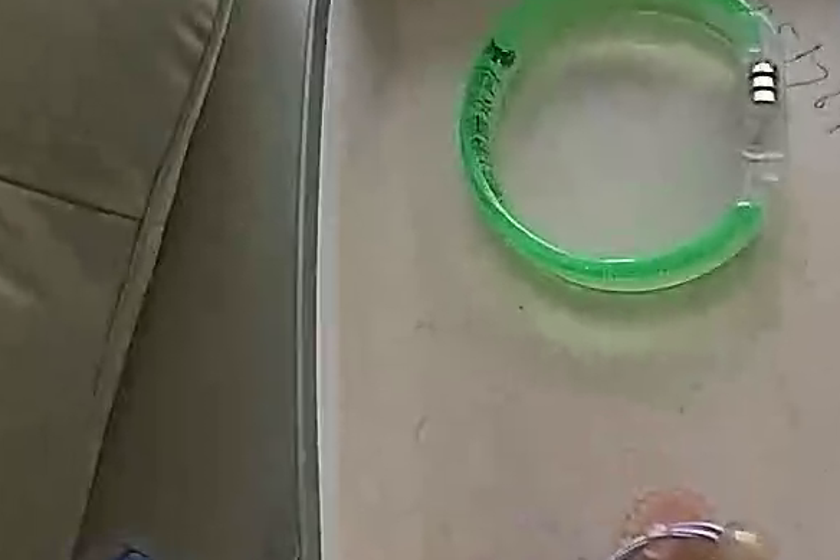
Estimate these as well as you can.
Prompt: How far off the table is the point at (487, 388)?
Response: approximately 0 millimeters

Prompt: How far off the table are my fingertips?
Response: approximately 56 millimeters

